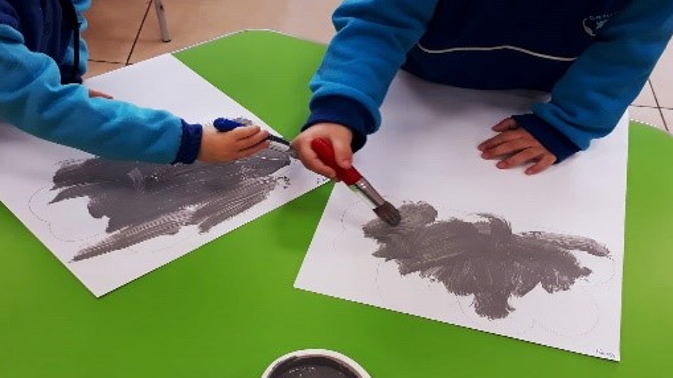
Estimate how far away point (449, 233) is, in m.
0.671
